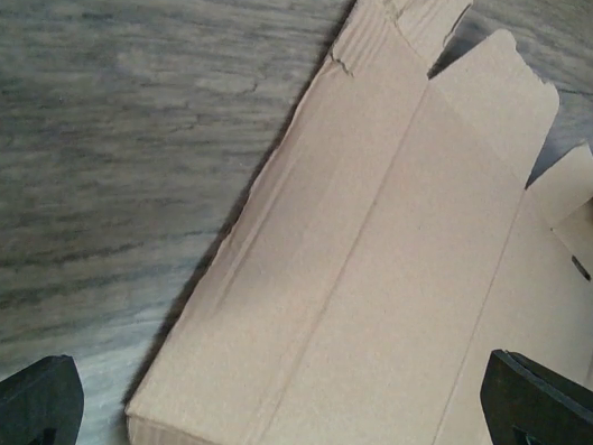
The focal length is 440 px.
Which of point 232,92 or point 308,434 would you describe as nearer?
point 232,92

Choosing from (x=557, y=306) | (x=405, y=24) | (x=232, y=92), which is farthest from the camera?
(x=557, y=306)

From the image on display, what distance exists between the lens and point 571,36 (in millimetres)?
286

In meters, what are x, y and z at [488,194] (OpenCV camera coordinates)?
(0.100, -0.015, 0.232)

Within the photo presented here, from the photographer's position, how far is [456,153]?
216 mm

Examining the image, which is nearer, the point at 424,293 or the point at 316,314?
the point at 316,314

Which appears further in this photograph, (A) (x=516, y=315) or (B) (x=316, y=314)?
(A) (x=516, y=315)

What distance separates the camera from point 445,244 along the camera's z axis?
0.21 metres

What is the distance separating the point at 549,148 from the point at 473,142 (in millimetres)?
83

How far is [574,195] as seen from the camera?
27.2 cm

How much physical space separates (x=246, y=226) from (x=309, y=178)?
33 millimetres

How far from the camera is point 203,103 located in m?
0.14

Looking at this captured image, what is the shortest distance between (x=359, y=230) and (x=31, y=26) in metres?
0.13

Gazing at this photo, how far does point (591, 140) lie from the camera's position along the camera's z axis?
30.5 cm

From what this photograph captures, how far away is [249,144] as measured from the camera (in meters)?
0.15

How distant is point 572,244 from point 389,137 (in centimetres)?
17.9

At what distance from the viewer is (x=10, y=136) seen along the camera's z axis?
0.11 meters

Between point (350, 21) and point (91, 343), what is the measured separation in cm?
15.0

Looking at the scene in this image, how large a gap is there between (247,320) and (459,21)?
163 millimetres

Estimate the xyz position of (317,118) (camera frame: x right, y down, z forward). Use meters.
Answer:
(0.008, -0.040, 0.167)

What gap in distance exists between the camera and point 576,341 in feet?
0.98

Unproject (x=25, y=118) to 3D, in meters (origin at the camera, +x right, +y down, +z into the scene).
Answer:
(-0.071, -0.027, 0.111)

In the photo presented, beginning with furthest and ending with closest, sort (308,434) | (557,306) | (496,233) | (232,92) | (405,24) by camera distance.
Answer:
(557,306)
(496,233)
(405,24)
(308,434)
(232,92)
